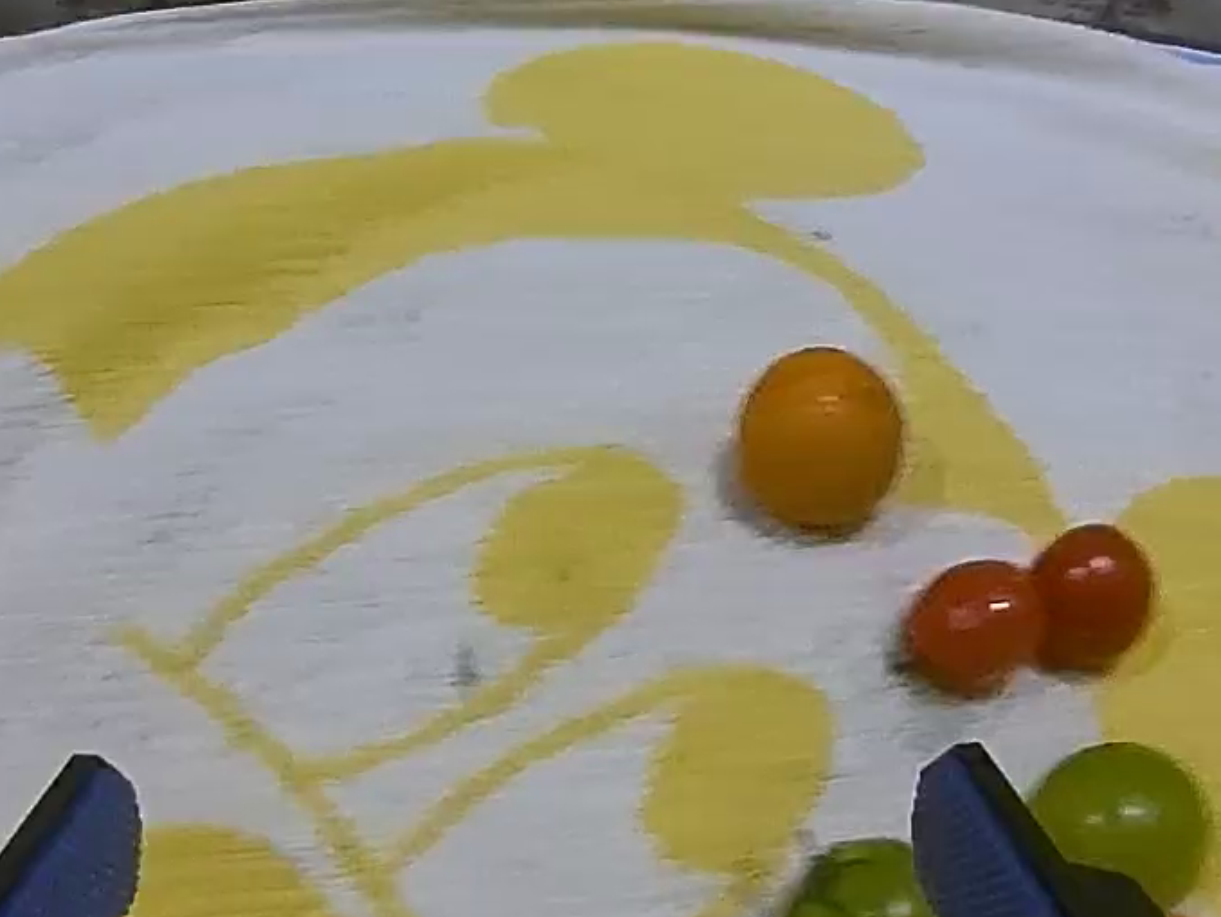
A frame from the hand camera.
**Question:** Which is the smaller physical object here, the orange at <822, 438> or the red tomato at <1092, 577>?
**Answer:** the red tomato

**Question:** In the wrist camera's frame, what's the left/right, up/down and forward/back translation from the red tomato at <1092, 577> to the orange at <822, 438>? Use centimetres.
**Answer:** left by 5.2 centimeters, up by 2.8 centimeters and forward by 2.5 centimeters

